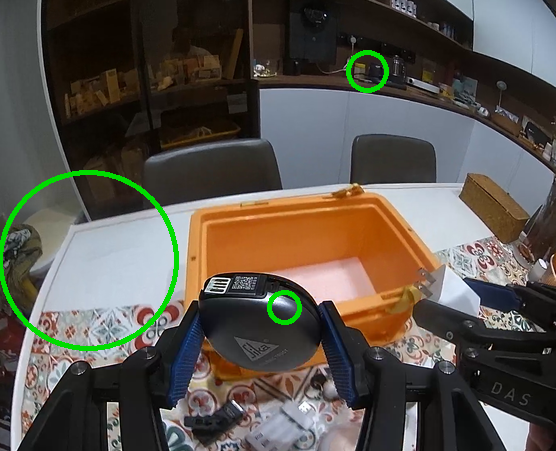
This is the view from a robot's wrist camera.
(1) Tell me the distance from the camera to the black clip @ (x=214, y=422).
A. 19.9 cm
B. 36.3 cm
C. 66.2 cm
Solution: A
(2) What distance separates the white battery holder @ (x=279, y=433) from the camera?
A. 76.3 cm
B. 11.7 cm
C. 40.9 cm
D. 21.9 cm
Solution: D
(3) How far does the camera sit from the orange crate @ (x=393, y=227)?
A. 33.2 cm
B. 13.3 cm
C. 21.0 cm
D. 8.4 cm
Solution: A
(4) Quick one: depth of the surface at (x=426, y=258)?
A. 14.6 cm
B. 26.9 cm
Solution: B
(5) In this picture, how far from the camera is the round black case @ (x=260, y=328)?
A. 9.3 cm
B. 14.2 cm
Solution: A
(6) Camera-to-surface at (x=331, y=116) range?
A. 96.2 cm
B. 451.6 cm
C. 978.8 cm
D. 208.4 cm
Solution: A
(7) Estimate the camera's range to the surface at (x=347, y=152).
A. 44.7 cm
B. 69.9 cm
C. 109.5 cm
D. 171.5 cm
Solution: C
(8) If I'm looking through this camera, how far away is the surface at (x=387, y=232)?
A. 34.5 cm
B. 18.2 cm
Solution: A
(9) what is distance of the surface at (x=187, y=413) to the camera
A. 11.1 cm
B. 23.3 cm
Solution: B
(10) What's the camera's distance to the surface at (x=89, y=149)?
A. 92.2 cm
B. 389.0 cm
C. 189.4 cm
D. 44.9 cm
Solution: A
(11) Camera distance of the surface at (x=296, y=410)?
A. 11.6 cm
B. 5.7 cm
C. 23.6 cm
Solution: C
